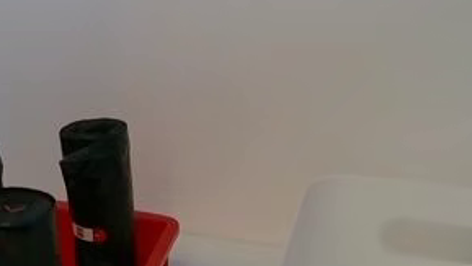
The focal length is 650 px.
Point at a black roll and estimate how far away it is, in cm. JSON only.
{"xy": [95, 146], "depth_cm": 42.7}
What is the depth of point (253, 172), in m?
0.585
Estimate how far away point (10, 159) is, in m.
0.659
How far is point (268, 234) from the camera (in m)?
0.605
